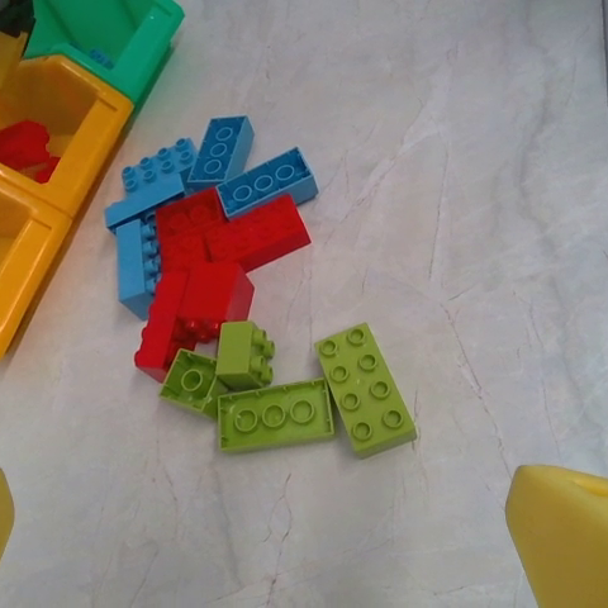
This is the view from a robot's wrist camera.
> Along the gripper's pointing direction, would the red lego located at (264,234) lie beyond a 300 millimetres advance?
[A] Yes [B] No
[B] No
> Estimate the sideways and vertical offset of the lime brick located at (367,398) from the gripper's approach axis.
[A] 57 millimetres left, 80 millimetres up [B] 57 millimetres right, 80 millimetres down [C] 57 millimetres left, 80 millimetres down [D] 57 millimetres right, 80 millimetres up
[B] 57 millimetres right, 80 millimetres down
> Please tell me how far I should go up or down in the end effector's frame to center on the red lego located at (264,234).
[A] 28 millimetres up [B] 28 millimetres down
[B] 28 millimetres down
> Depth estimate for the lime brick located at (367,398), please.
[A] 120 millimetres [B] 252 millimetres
[B] 252 millimetres
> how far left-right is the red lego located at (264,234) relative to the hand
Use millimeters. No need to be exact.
6 millimetres right
